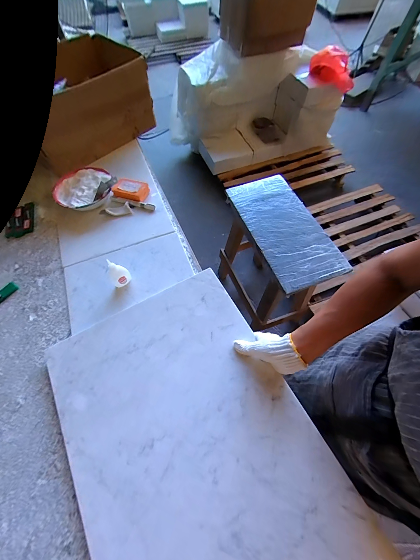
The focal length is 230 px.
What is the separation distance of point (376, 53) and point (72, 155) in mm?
2242

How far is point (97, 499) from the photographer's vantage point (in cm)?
36.7

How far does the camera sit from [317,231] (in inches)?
32.28

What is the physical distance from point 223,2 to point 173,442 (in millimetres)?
2316

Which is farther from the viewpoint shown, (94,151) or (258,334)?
(94,151)

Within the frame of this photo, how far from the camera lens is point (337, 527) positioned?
13.87 inches

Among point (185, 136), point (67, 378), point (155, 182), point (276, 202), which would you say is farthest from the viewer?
point (185, 136)

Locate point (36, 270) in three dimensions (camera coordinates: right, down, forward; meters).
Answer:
(-0.454, -0.026, 0.597)

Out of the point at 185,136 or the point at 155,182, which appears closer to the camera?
the point at 155,182

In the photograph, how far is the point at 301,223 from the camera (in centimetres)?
83.8

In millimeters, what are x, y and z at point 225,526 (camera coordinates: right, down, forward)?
(24, 382, 353)

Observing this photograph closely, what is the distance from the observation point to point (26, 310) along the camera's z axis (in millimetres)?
544

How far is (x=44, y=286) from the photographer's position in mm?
573

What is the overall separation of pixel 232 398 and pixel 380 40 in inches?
96.88

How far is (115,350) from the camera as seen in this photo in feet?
1.56

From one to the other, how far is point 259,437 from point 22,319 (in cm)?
57.5

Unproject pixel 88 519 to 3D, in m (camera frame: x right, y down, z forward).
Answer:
(-0.191, 0.375, 0.358)

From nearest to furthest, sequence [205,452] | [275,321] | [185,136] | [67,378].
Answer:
[205,452]
[67,378]
[275,321]
[185,136]

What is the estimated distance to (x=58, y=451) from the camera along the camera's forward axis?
418 mm

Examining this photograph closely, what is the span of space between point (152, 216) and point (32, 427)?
54.7cm

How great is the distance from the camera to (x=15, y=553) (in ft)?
1.18

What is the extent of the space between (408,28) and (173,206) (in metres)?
1.81

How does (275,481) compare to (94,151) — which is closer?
(275,481)
